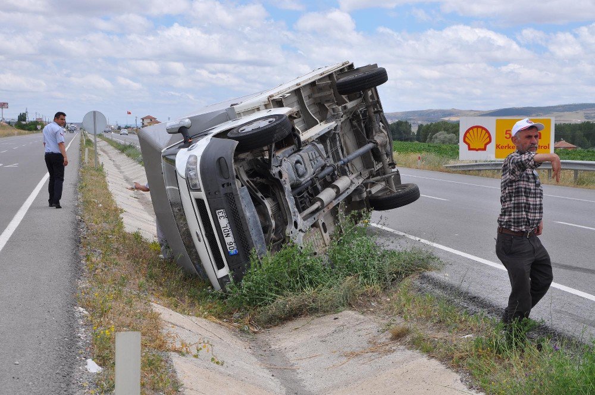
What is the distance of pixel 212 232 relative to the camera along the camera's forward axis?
648 centimetres

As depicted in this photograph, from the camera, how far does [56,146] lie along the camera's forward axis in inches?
437

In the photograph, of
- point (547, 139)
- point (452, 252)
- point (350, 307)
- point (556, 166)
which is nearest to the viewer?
point (556, 166)

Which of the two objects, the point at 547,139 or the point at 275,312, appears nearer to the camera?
the point at 275,312

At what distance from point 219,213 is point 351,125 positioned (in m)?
3.64

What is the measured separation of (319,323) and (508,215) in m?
2.29

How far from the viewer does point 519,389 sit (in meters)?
3.81

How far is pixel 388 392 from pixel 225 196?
107 inches

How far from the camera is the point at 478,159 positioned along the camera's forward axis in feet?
75.4

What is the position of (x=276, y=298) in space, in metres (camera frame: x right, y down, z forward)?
(-0.21, 1.01, 6.40)

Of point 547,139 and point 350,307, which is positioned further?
point 547,139

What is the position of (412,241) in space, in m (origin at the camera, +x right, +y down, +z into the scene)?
(1.60, 0.61, 8.89)

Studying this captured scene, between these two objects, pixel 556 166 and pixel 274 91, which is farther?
pixel 274 91

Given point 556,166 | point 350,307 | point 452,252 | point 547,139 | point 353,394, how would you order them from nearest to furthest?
point 556,166 < point 353,394 < point 350,307 < point 452,252 < point 547,139

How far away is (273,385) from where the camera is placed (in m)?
4.94

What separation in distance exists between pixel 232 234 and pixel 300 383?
6.10 feet

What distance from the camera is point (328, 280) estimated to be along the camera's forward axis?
652cm

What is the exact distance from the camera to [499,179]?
19719 mm

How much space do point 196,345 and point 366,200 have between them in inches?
188

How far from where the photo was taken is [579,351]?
14.5 ft

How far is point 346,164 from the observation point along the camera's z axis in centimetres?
866

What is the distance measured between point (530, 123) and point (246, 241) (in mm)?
3079

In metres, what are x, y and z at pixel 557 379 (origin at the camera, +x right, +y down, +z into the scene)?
(1.48, 1.04, 3.65)
